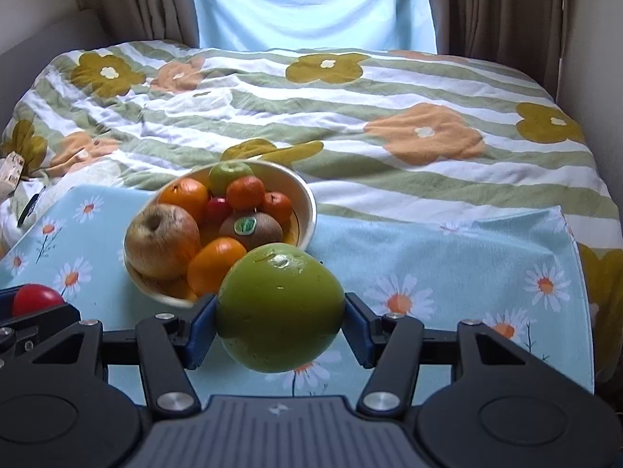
will need to grip the big green fruit at 281,306, how wide is it
a. 98 millimeters
b. 213 millimeters
c. 46 millimeters
c. 46 millimeters
Of the big green fruit at 281,306 and the daisy-print cloth at 513,274, which one is farther from the camera?
a. the daisy-print cloth
b. the big green fruit
a. the daisy-print cloth
Who's closer to the camera, the cream oval bowl or the green sticker?
a. the green sticker
b. the cream oval bowl
a. the green sticker
